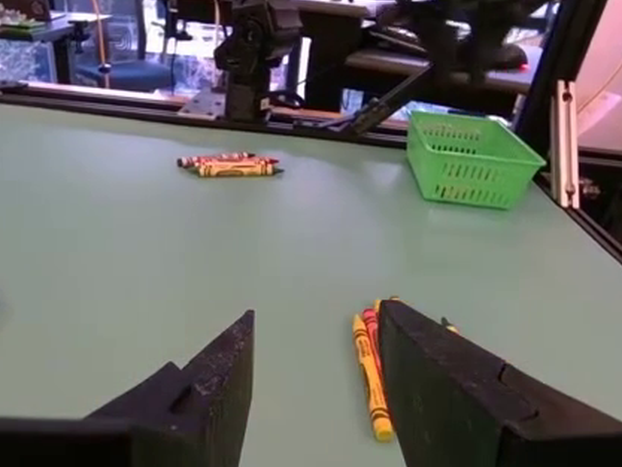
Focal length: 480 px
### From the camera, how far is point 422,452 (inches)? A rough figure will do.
~3 inches.

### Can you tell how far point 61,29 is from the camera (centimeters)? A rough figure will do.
~187 centimeters.

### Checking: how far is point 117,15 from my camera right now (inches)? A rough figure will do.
~107 inches.

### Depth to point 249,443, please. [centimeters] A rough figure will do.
~22 centimeters.

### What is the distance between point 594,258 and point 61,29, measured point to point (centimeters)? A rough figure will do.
~208 centimeters.

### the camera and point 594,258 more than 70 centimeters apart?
No.

